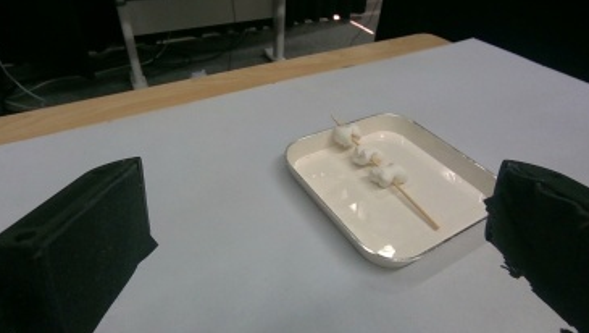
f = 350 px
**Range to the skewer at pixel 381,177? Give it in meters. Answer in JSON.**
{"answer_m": 0.307}

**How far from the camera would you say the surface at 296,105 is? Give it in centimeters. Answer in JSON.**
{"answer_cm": 41.2}

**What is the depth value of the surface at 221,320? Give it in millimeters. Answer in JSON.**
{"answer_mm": 215}

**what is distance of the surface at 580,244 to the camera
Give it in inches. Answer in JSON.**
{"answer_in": 2.5}

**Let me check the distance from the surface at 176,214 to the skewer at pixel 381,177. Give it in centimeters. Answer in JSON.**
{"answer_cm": 17.4}

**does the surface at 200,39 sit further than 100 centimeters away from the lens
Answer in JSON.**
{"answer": true}

